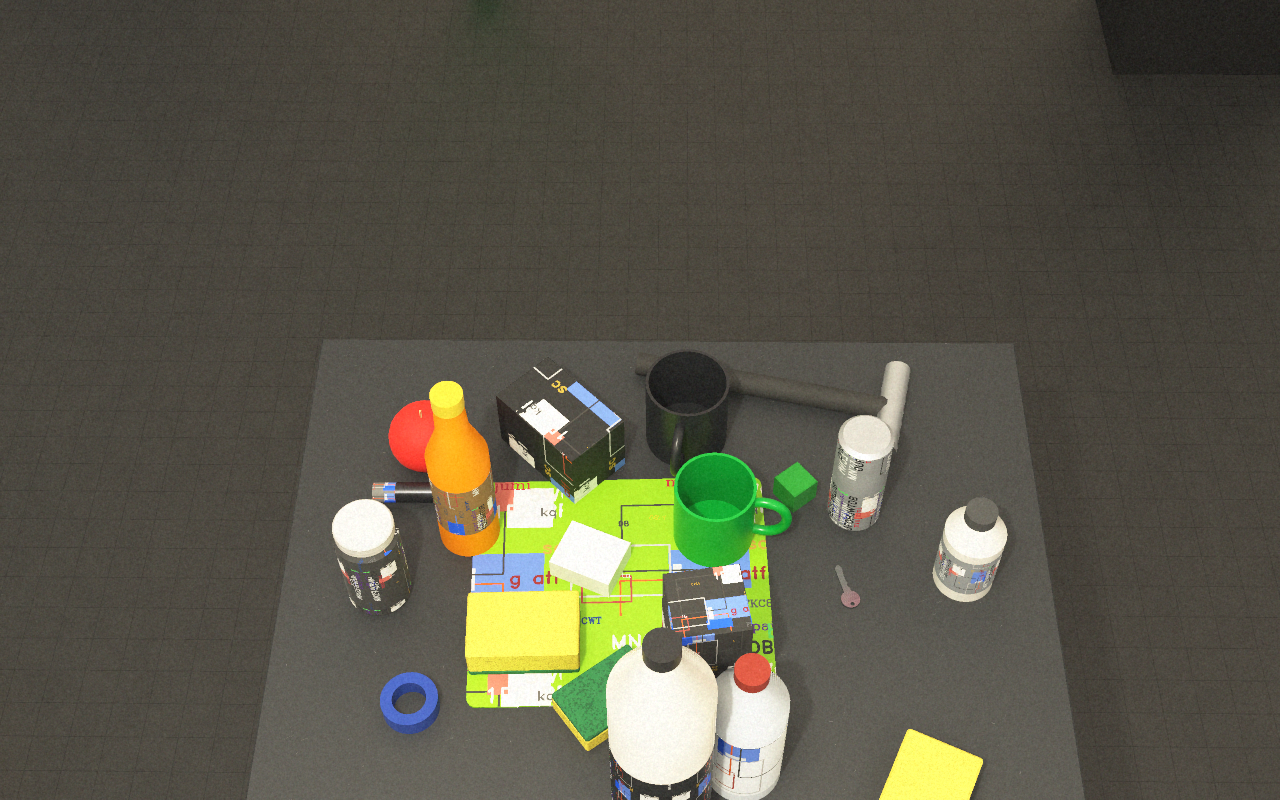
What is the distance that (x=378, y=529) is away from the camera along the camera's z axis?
4.855ft

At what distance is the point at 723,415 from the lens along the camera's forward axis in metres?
1.62

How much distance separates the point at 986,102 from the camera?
3.18 m

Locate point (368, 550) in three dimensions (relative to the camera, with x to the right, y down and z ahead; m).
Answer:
(-0.248, 0.138, 1.469)

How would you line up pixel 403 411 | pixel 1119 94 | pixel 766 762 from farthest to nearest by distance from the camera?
pixel 1119 94, pixel 403 411, pixel 766 762

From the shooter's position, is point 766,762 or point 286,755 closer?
point 766,762

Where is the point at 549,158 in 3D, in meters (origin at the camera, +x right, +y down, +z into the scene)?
(-0.174, -0.465, 3.095)

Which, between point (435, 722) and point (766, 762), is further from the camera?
point (435, 722)

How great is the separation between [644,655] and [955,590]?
47.2cm

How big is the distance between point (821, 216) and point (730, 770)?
175.1cm

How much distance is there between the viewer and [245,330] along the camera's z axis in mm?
2848

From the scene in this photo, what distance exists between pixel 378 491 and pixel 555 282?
4.333 ft

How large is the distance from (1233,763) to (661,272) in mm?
1262

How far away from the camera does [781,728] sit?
135.3cm

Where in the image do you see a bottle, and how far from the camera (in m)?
(749,729), 1.338 m

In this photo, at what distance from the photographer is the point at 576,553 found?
157.3 centimetres

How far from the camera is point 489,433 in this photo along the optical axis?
1694 mm

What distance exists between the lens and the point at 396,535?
1.50 meters
